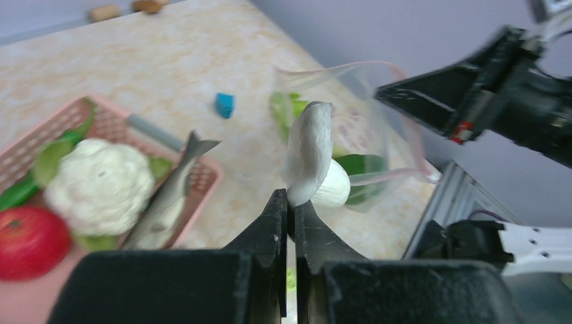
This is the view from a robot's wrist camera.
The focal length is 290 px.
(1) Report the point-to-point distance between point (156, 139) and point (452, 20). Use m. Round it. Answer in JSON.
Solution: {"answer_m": 0.59}
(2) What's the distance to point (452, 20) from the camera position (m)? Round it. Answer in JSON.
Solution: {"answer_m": 0.57}
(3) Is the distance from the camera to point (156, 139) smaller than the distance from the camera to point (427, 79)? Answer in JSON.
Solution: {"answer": false}
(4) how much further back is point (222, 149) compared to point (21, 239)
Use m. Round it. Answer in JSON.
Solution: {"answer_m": 0.22}
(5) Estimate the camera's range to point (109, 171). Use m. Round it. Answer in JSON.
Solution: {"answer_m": 0.33}
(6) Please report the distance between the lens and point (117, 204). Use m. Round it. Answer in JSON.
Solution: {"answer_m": 0.33}
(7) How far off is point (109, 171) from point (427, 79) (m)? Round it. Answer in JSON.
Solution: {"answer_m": 0.35}
